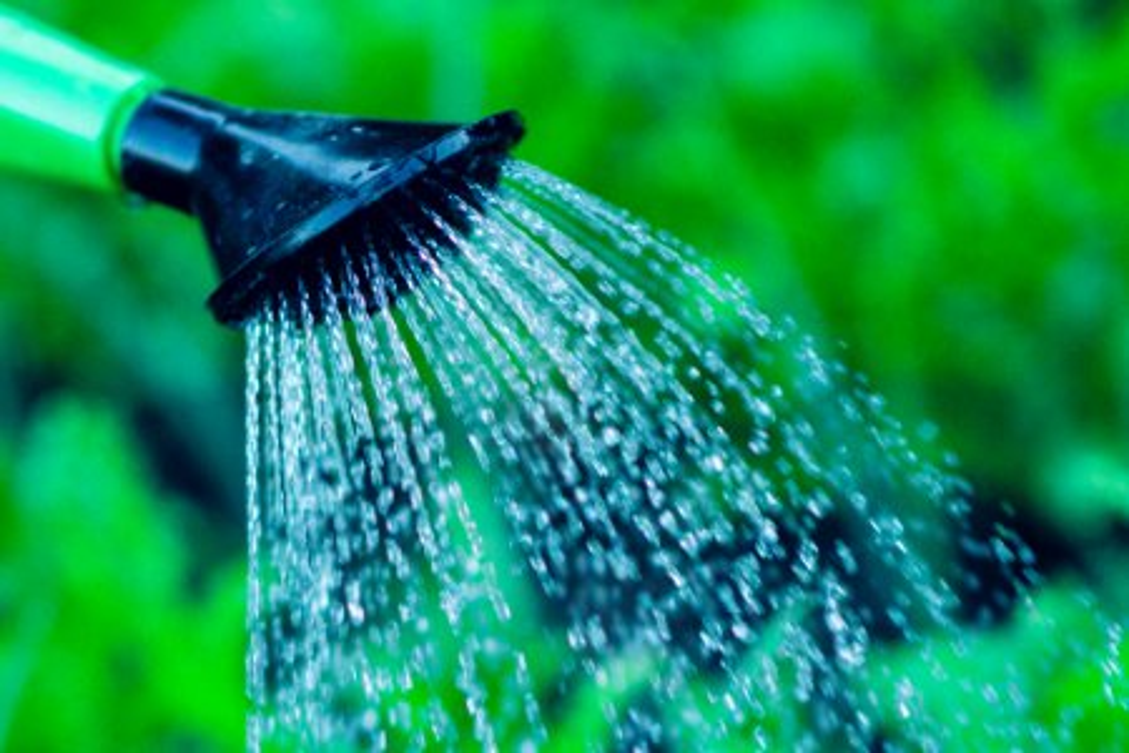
What's the camera's distance to the black shower head nozzle seen at (x=297, y=181)?
=> 646 mm.
Next: point (x=284, y=453) or point (x=252, y=149), which is closer to the camera?
=> Point (x=252, y=149).
Estimate how far from the lens point (x=347, y=259) is.
=> 654 mm.
Checking: how far is point (x=375, y=166) from my camera right now?
=> 630 mm.
Find the distance between the black shower head nozzle seen at (x=297, y=181) and point (x=347, y=259).
=> 24 mm.
